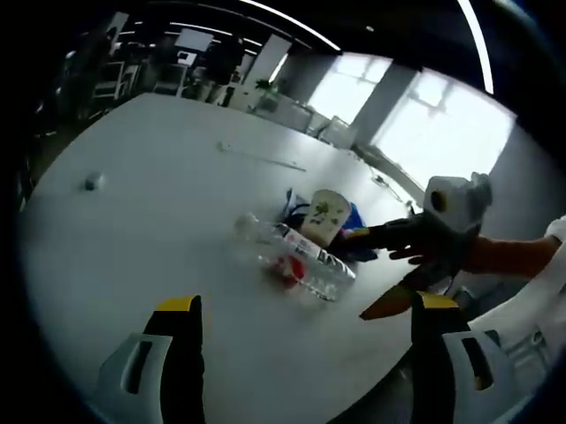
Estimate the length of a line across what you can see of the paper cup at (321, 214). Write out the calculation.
Actual span ≈ 6.0 cm
Endpoints: (309, 207), (341, 227)
Span in pixels = √((341 - 309)² + (227 - 207)²) = 38 px
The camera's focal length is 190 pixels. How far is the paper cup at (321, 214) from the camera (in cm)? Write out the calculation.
Distance from the camera = focal length · actual span / span in pixels = 190 · 6.0 / 38 = 30.0 cm
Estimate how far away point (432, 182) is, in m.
0.176
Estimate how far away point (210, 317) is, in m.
0.157
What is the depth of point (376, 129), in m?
2.584
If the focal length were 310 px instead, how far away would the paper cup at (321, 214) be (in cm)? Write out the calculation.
Distance from the camera = focal length · actual span / span in pixels = 310 · 6.0 / 38 = 48.9 cm
